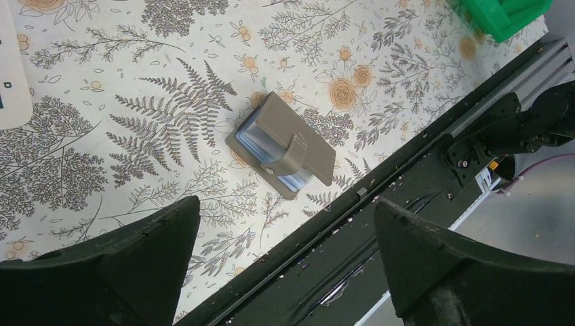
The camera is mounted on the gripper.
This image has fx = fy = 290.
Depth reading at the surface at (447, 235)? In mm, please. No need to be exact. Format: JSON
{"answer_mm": 94}
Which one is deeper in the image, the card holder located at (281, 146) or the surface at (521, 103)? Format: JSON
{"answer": "surface at (521, 103)"}
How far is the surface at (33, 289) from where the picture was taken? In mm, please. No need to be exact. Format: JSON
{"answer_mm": 53}
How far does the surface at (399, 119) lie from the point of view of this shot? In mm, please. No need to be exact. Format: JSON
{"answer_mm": 416}
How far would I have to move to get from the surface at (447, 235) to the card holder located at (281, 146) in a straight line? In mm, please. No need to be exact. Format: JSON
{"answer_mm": 227}
